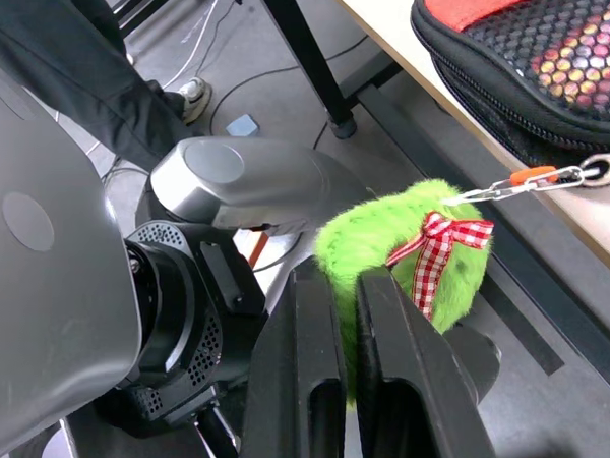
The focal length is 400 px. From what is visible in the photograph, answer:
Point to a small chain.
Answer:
(499,191)

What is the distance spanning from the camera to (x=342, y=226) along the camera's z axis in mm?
92

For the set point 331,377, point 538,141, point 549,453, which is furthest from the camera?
point 549,453

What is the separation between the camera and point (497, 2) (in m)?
0.167

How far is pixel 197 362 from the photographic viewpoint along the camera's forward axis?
197mm

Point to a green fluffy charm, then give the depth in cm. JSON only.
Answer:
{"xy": [402, 252], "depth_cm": 9.6}

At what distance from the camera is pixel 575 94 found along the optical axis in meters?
0.146

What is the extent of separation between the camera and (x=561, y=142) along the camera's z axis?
151mm

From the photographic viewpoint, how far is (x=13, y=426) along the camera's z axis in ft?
0.340

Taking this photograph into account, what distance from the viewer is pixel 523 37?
0.159 m

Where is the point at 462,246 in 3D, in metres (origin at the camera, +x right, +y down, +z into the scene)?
(0.044, 0.005, 0.113)

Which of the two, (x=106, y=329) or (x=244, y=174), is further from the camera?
(x=244, y=174)

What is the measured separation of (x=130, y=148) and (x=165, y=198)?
27.56 inches

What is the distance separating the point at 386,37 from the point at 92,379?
219 millimetres

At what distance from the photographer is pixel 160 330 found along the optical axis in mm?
181

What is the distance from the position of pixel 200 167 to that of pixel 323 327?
0.915 feet

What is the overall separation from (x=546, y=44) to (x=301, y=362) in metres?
0.161

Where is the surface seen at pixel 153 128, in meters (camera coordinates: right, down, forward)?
(-0.353, -0.233, 0.921)

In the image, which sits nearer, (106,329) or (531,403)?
(106,329)
